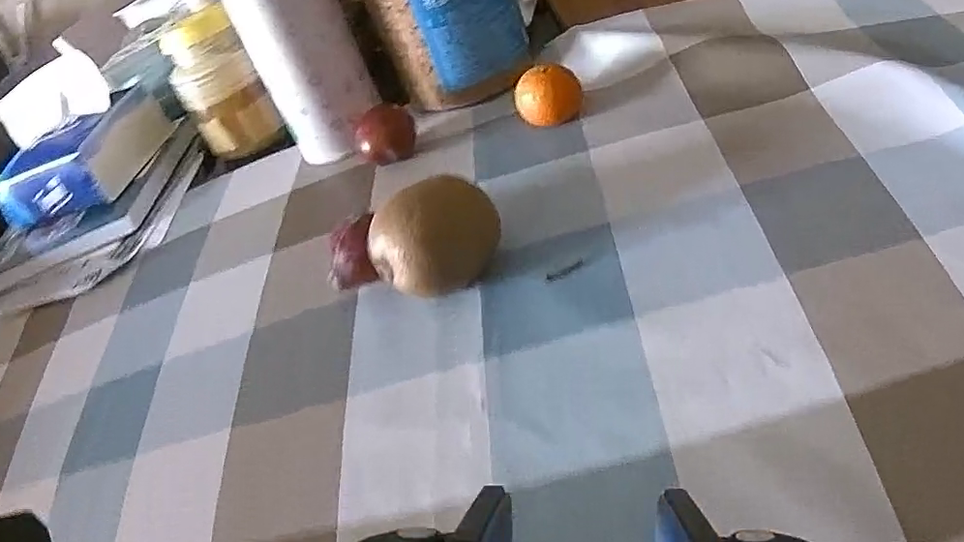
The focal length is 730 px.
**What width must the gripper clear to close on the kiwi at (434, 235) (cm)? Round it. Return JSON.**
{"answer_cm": 6}

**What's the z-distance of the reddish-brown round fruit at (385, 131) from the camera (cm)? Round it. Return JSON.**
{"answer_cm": 40}

